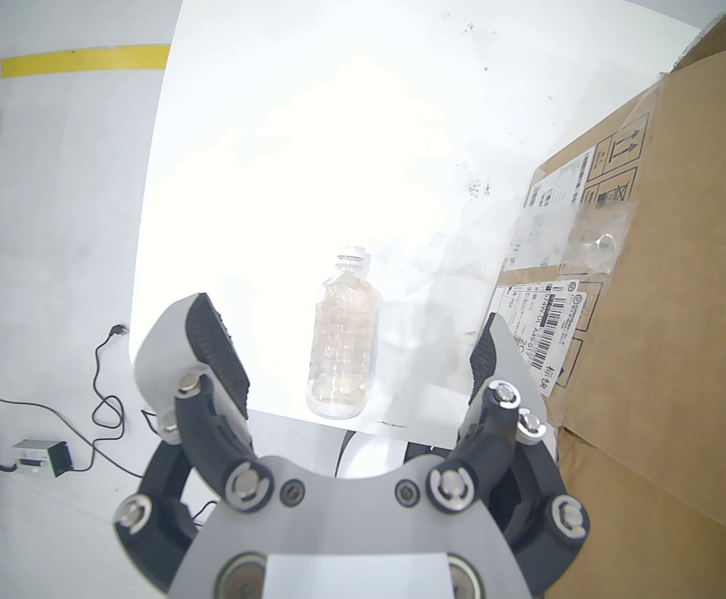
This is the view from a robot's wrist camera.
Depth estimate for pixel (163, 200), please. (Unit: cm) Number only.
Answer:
33.4
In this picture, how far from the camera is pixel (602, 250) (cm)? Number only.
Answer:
17.2
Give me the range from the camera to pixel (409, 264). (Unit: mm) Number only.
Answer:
320
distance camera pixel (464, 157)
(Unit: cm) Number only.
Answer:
30.6
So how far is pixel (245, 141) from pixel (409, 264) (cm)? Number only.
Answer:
24.8
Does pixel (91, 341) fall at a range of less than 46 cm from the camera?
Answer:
no
